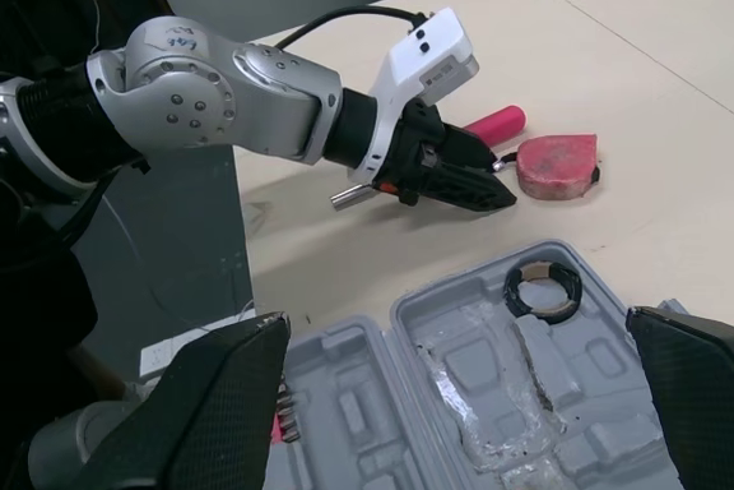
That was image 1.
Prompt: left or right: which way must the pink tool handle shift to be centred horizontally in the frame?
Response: Left

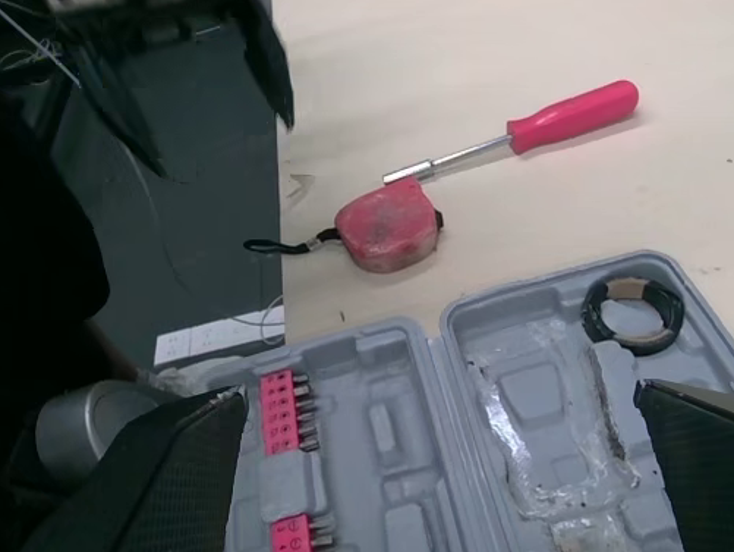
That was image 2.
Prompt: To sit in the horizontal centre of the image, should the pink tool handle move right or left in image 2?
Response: Left

